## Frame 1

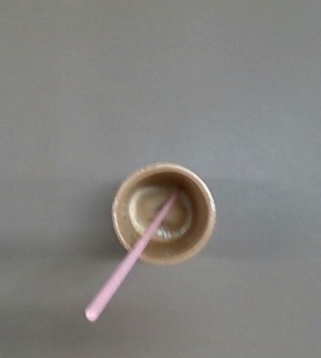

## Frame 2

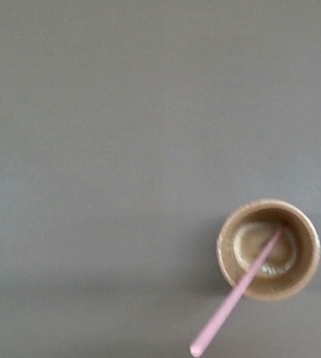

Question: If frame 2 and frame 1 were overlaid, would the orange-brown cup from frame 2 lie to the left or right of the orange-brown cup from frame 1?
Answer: right

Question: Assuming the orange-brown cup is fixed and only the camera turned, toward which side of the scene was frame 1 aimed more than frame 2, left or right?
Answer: right

